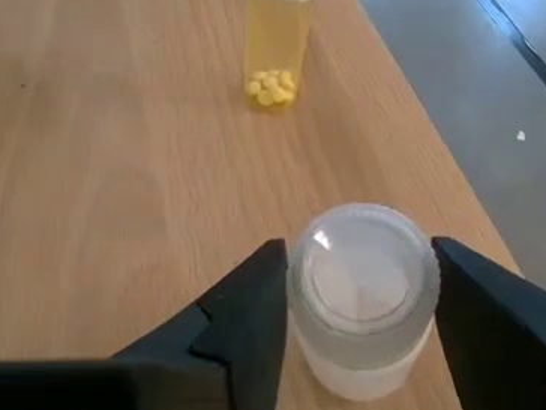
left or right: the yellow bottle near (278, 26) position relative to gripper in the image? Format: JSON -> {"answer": "left"}
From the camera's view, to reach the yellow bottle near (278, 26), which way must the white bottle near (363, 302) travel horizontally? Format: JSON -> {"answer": "left"}
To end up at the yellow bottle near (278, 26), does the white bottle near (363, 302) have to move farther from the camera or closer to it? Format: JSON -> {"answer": "farther"}
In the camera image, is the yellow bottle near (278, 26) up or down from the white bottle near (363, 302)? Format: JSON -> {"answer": "up"}
